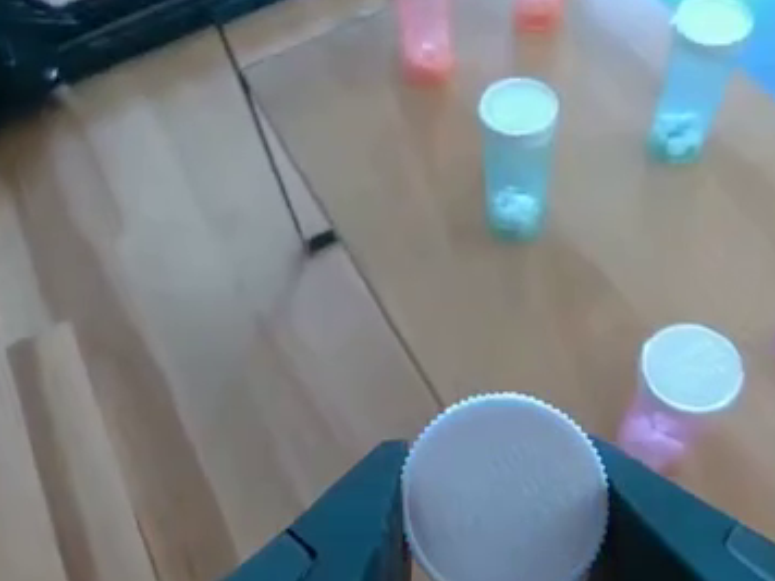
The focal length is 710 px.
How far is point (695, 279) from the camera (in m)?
0.272
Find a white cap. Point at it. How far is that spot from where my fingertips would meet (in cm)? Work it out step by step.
Where the fingertips would meet: pixel (498, 467), depth ≈ 10.9 cm
White cap: pixel (506, 484), depth ≈ 8.7 cm
Ahead = object depth - fingertip depth = 8.7 - 10.9 = -2.2 cm
Right of the fingertips ≈ -0.1 cm
Down from the fingertips ≈ -0.2 cm
Distance = sqrt(ahead^2 + right^2 + down^2) = sqrt((-2.2)^2 + (-0.1)^2 + (-0.2)^2) = 2.2 cm
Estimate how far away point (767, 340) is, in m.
0.258
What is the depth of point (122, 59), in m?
0.579
